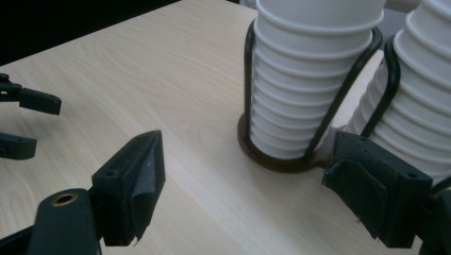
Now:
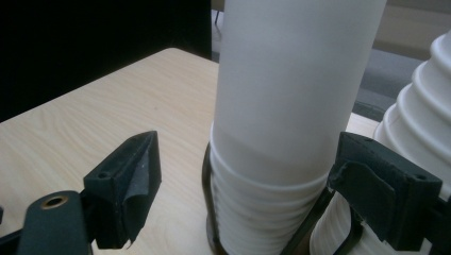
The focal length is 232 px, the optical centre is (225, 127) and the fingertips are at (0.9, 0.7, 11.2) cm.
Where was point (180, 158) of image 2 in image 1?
[213, 81]
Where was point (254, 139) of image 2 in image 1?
out of view
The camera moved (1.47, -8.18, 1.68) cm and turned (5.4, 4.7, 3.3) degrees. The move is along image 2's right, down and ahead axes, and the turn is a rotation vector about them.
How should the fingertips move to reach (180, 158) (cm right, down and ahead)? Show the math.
In image 1: (213, 81)
Lens distortion: small
Without the rotation = (213, 81) rotated by (-5.4, -4.7, -3.3) degrees = (192, 104)
Disparity in y = 104 - 158 = -54 px
Pixels from centre = 104 - 127 = -23 px
Depth = (focal length * move down - pixels from centre * move ahead) / disparity = (232 * (-8.18) - (-23) * 1.68) / (-54) = (-1897.76 - (-38.64)) / (-54) = -1859.12 / (-54) = 34.4 cm
Right of the camera = (x - centre x) * depth / focal length = (180 - 225) * 34.4 / 232 = -6.7 cm
Down from the camera = (y - centre y) * depth / focal length = (158 - 127) * 34.4 / 232 = 4.6 cm
From the fingertips = (right, down, depth) - fingertips = (-6.7, 4.6, 34.4) - (0.9, 0.7, 11.2) = (-7.6, 3.9, 23.2) cm
Between the fingers? no
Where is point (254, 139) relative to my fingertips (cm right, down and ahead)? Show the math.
In image 1: out of view, so can't triangulate
Depth ≈ 12.8 cm
Right of the camera = (x - centre x) * depth / focal length = (254 - 225) * 12.8 / 232 = 1.6 cm
Down from the camera = (y - centre y) * depth / focal length = (139 - 127) * 12.8 / 232 = 0.7 cm
From the fingertips = (right, down, depth) - fingertips = (1.6, 0.7, 12.8) - (0.9, 0.7, 11.2) = (0.7, 0.0, 1.6) cm
Between the fingers? maybe
